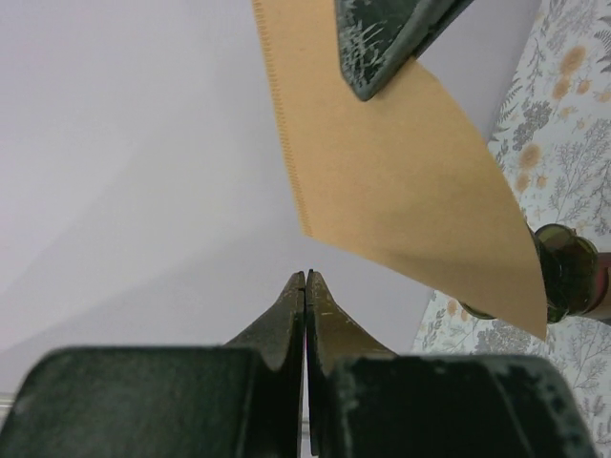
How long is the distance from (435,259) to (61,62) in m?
0.64

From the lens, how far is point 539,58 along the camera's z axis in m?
0.61

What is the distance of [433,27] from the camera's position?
0.304 ft

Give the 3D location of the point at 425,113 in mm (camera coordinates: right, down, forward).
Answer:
(31, -32, 102)

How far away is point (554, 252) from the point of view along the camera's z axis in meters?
0.35

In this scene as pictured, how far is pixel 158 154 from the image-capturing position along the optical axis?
609 millimetres

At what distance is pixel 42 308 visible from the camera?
0.65 meters

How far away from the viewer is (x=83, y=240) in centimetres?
62.8

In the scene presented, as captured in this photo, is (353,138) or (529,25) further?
(529,25)

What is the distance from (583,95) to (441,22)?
22.31 inches

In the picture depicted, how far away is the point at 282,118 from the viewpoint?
0.15 m

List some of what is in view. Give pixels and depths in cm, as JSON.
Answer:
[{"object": "dripper", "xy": [573, 277], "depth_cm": 33.6}, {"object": "coffee filter", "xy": [401, 191], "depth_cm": 11.8}]

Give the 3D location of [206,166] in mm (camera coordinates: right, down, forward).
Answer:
(-176, -107, 629)

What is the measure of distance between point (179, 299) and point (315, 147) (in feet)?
2.03

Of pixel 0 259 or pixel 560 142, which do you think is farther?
pixel 0 259

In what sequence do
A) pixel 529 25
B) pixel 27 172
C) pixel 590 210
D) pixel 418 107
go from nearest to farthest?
pixel 418 107 → pixel 590 210 → pixel 27 172 → pixel 529 25

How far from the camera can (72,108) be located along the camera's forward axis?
567 millimetres

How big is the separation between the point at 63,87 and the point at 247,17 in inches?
11.73
